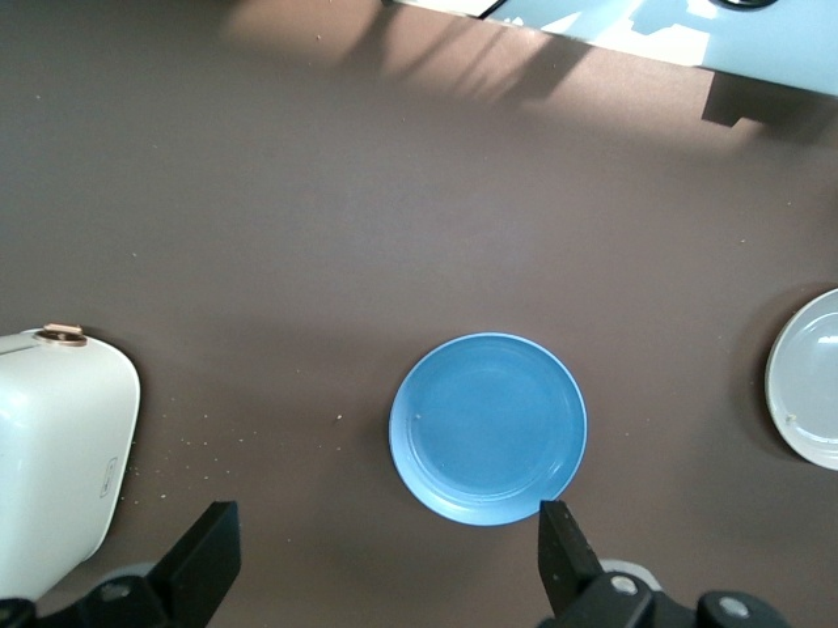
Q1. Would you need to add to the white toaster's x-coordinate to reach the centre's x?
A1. Yes

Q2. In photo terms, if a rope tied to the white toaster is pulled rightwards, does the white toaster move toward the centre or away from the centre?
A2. Toward the centre

